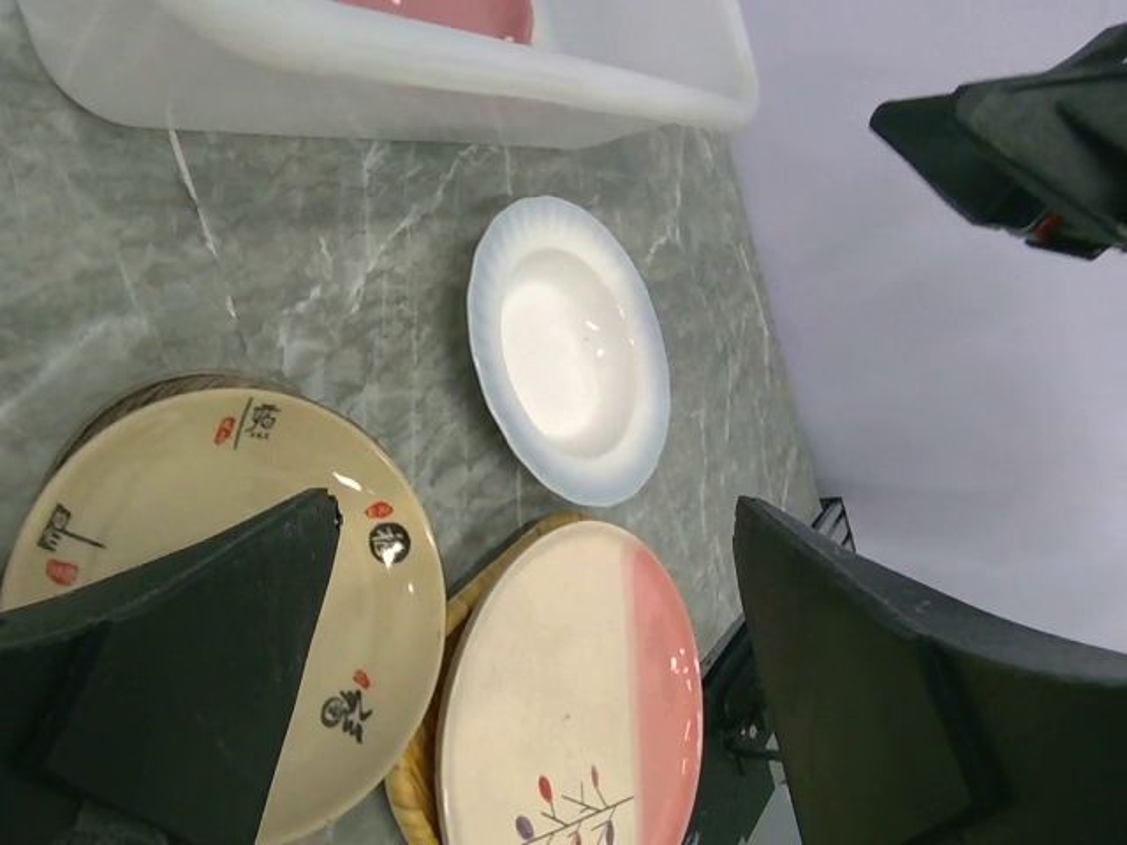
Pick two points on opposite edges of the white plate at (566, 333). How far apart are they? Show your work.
Physical size ≈ 17.8 cm
Opposite edges: (524, 199), (613, 501)
Apparent size = √((613 − 524)² + (501 − 199)²) = 315 px
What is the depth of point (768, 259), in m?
0.767
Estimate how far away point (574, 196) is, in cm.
48.6
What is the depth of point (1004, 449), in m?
0.708
